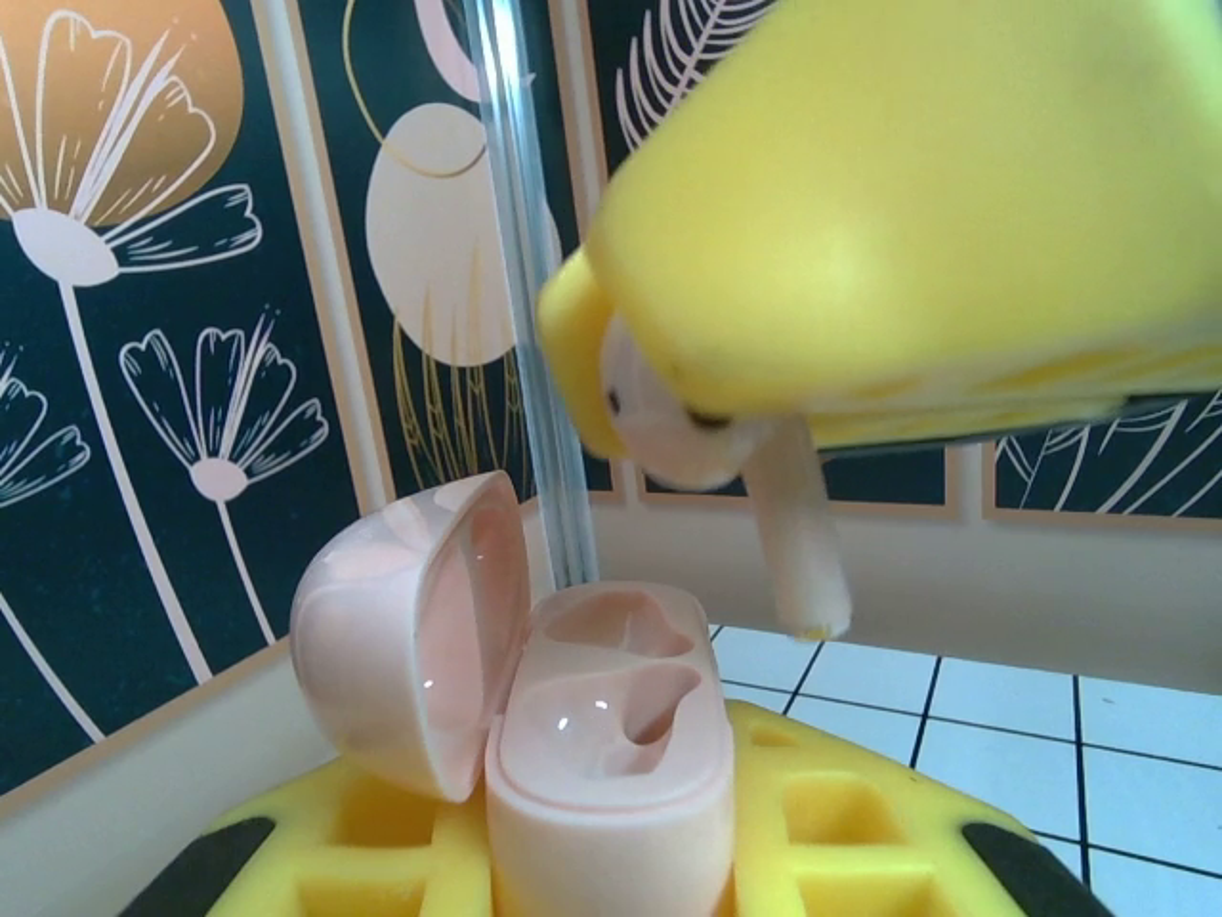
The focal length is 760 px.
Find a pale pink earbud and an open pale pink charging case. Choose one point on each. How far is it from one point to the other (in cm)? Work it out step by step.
Pale pink earbud: at (793, 545), depth ≈ 6.2 cm
Open pale pink charging case: at (608, 765), depth ≈ 6.2 cm
Difference in the image plane ≈ 2.4 cm
Depth difference = 6.2 - 6.2 = 0.0 cm
Total distance = sqrt(difference in the image plane^2 + depth difference^2) = sqrt(2.4^2 + 0.0^2) = 2.4 cm
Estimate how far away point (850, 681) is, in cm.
63.1
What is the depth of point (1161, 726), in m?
0.526
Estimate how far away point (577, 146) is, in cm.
76.5
